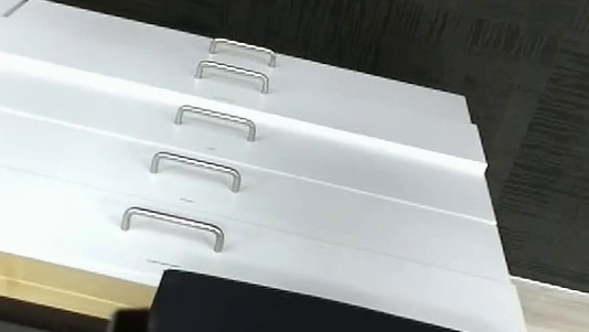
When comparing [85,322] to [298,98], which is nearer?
[85,322]

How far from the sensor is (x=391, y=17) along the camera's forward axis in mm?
1550

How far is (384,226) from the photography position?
3.235 ft

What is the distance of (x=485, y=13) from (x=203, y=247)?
88.1 centimetres

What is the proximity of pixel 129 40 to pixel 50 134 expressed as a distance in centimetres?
36.8

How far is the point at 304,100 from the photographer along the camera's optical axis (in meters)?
1.267

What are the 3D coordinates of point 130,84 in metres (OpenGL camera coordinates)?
(-0.240, 0.118, -1.181)

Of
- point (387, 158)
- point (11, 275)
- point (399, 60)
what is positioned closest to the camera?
point (11, 275)

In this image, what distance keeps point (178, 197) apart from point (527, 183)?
37.78 inches

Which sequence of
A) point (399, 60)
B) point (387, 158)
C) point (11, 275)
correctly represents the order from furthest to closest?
point (399, 60) → point (387, 158) → point (11, 275)

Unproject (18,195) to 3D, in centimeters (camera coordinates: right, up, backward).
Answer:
(-30.4, -3.2, -86.8)

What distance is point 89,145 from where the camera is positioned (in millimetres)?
1004

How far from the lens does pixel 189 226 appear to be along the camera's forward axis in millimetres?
881

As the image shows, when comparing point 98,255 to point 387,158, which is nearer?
point 98,255

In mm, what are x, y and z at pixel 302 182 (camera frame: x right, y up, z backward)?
(9, -22, -1042)

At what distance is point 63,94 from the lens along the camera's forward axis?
43.79 inches

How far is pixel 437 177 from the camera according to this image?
45.00 inches

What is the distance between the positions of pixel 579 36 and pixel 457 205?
2.031 feet

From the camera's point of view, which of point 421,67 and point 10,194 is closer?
point 10,194

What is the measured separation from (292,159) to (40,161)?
0.334m

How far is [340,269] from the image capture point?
881 millimetres

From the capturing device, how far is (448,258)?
0.956 meters

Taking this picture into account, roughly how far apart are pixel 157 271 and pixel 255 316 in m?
0.184
